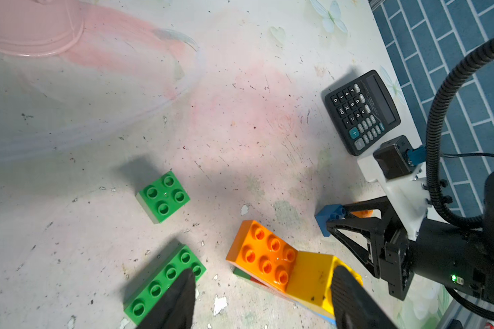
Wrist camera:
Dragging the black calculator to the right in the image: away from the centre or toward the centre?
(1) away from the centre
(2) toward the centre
1

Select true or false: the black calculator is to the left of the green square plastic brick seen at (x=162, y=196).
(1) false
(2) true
1

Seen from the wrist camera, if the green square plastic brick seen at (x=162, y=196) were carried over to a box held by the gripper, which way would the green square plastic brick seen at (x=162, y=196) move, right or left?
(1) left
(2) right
2

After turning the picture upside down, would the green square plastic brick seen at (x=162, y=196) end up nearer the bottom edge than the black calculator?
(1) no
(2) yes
1

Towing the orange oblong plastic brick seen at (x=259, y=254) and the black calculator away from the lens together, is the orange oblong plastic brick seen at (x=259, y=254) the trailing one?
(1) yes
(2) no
1

